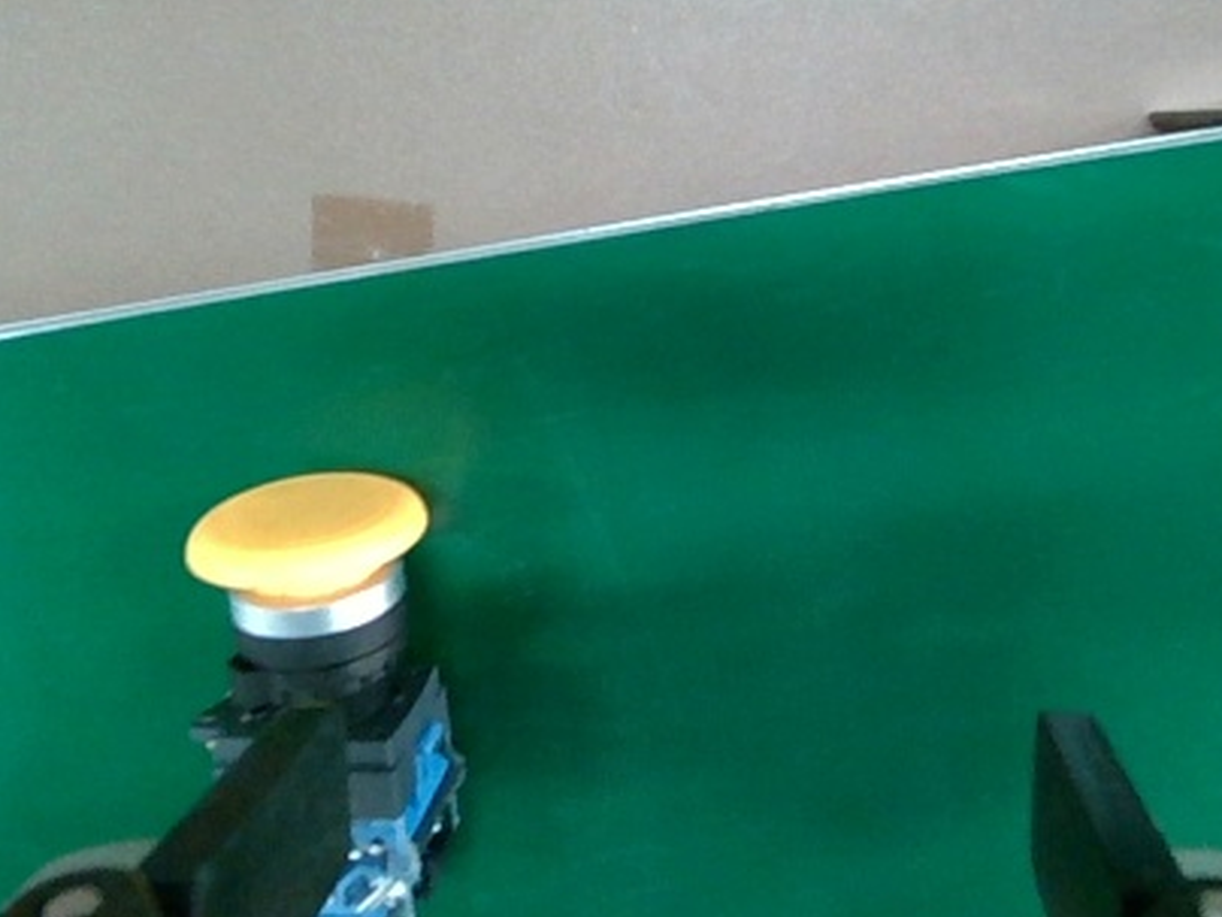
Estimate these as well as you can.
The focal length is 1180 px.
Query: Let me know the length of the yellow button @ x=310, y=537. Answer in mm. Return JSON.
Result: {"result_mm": 38}
